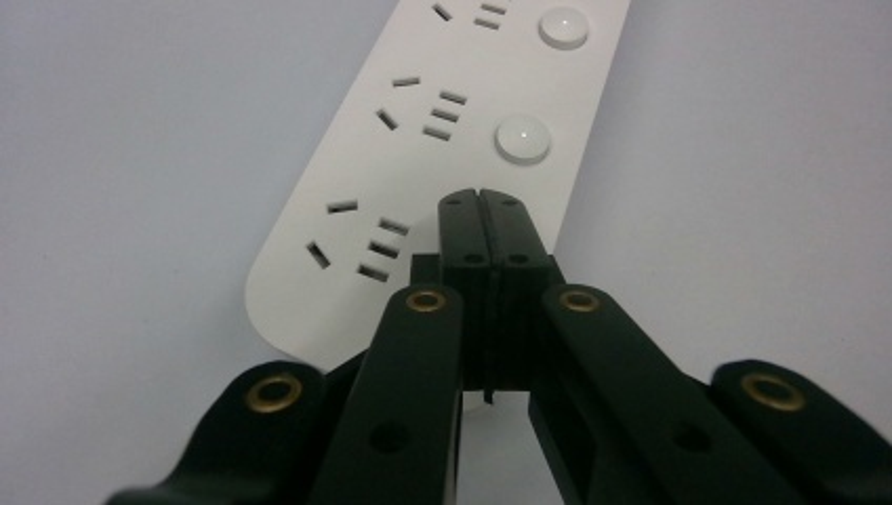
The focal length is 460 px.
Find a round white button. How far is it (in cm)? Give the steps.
Pixel: (562, 24)
Endpoints: (539, 28), (588, 28)
Size in pixels = 588 − 539 = 49 px
Real size ≈ 1.5 cm
Depth = focal length × real size ÷ size in pixels = 460 × 1.5 ÷ 49 = 14.1 cm
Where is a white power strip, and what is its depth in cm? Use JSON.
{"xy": [465, 112], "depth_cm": 13.1}
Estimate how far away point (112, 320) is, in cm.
13.9
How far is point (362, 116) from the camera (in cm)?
13.1
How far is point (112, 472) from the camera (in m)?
0.123
